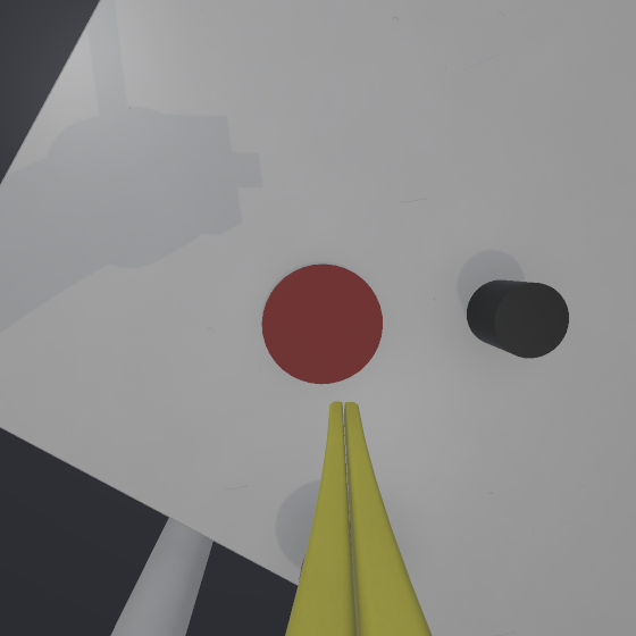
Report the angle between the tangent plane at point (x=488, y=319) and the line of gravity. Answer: About 0°.
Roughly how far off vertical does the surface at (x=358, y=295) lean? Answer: About 90°.
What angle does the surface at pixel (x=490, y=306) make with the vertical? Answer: About 0°.
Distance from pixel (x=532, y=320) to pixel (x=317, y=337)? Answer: About 14.5 cm.
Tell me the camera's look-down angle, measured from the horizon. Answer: About 83°.
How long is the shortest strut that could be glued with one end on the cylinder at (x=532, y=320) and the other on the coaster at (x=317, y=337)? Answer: About 6.4 cm.
